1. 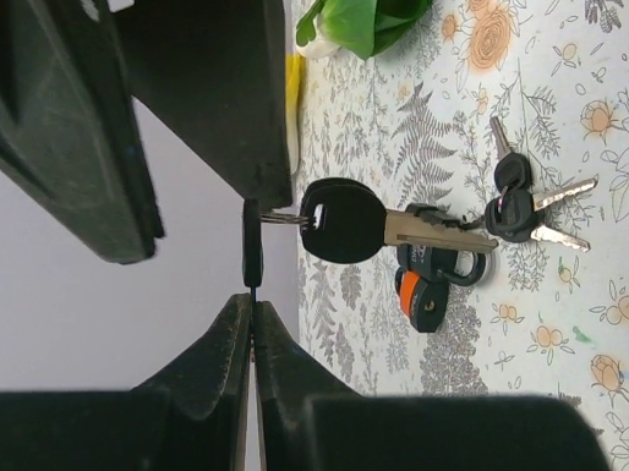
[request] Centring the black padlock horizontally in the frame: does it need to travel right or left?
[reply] left
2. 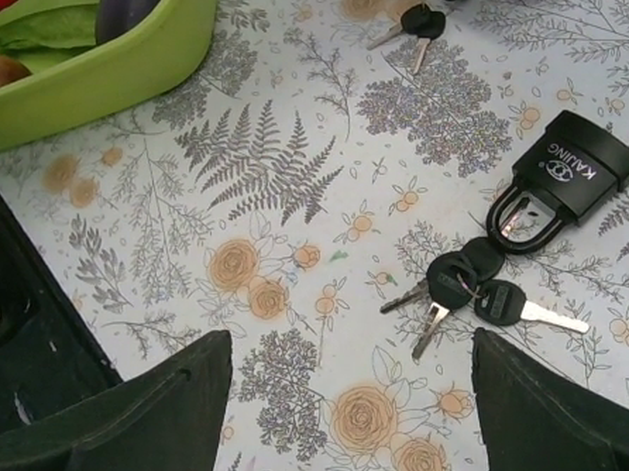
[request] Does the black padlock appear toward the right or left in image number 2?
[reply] right
